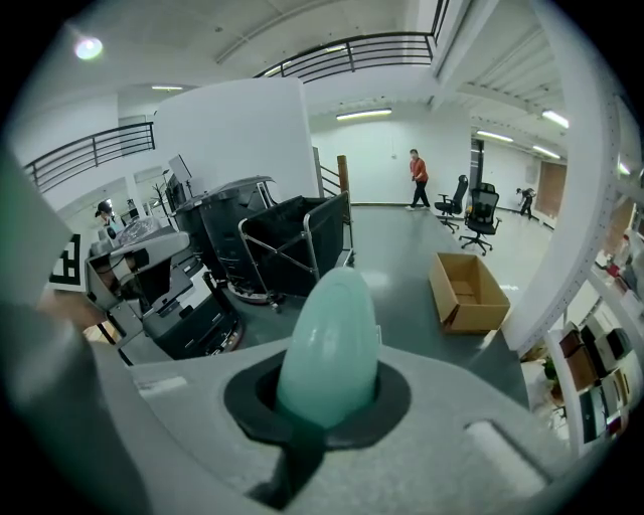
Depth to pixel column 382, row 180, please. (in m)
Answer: Roughly 3.42 meters from the viewpoint.
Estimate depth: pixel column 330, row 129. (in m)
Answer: I'd say 3.16 meters.
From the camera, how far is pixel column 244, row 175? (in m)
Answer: Pixel column 244, row 175 sits about 1.55 meters away.
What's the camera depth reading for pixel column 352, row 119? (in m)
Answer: Around 2.87 meters.
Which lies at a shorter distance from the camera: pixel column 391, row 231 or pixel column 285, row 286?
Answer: It's pixel column 285, row 286.
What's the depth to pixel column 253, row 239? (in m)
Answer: Around 0.90 meters.
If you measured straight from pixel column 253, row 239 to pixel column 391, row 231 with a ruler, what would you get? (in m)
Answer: About 2.13 meters apart.
